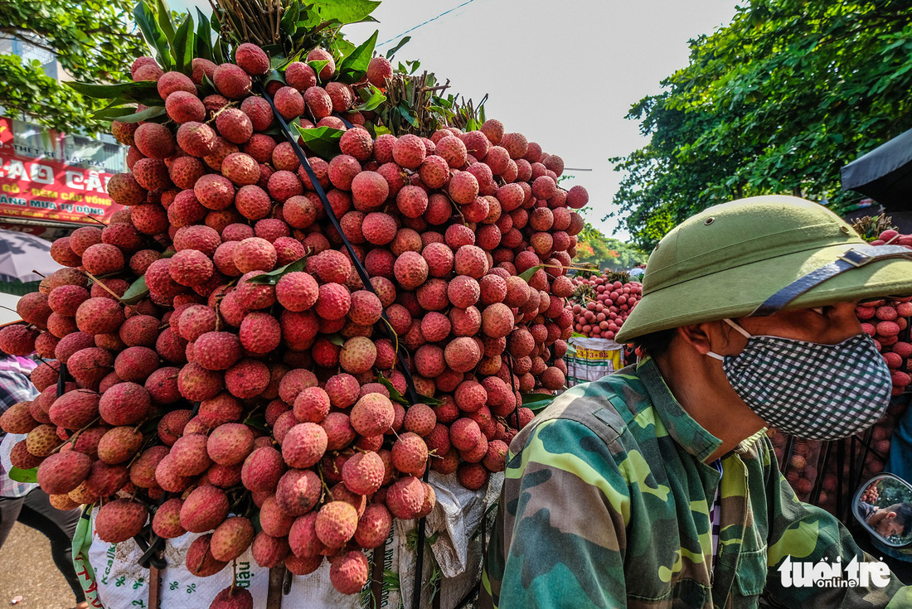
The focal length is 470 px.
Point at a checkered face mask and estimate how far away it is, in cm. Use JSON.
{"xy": [810, 383], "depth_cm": 40.6}
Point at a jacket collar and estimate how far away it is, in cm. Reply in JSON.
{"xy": [676, 414], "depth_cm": 43.3}
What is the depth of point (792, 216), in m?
0.405
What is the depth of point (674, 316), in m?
0.419
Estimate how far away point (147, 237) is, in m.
0.484
